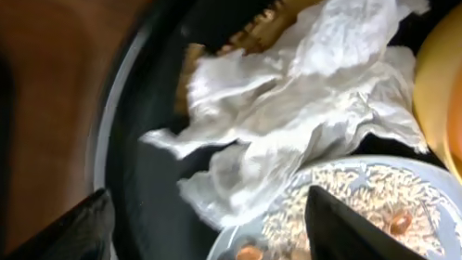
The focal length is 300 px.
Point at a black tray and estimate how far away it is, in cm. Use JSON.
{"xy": [137, 206], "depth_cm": 19.3}
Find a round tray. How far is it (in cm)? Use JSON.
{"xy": [211, 4], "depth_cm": 16.1}
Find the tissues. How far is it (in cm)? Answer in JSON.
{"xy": [304, 105], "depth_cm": 13.4}
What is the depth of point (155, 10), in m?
0.15
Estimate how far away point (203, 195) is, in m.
0.18
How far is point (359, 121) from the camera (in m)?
0.16
